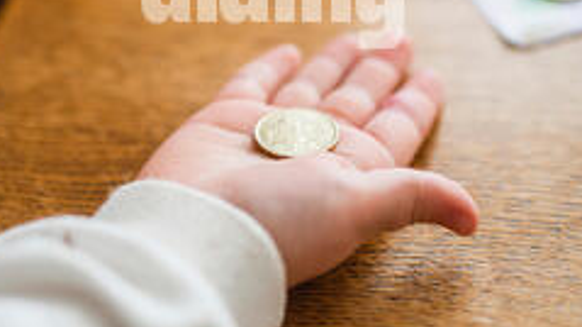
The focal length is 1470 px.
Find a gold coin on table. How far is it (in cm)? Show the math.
Location: (295, 132)
Edges: (256, 132), (337, 130)
Span in the image = √((337 - 256)² + (132 - 130)²) = 81 px
True span ≈ 2.4 cm
Distance from the camera = focal length × true span / span in the image = 1470 × 2.4 / 81 = 43.6 cm
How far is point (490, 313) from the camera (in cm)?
40.3
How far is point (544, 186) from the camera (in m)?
0.436
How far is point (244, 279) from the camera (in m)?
0.400
